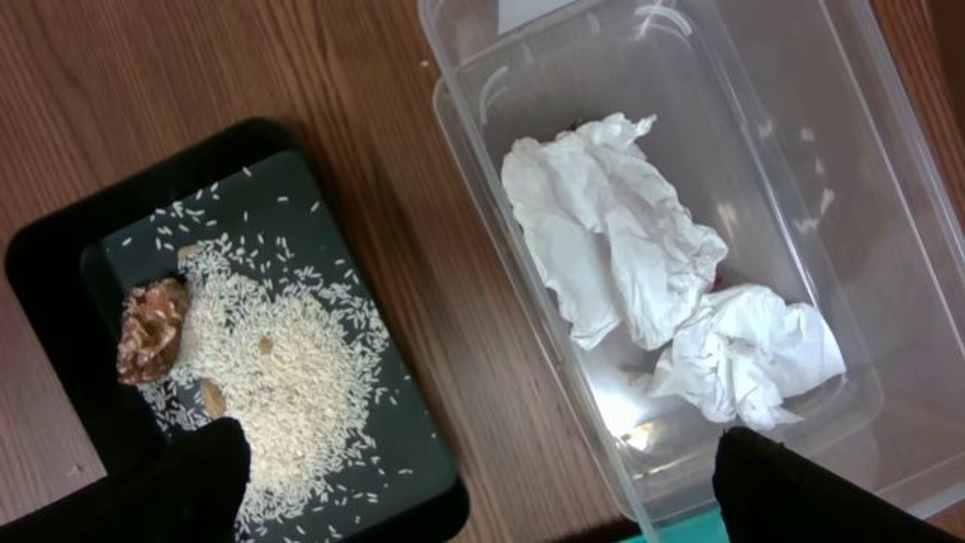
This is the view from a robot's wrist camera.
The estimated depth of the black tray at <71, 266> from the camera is 31 cm.
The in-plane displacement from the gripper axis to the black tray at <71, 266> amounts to 27 cm to the left and 6 cm down.
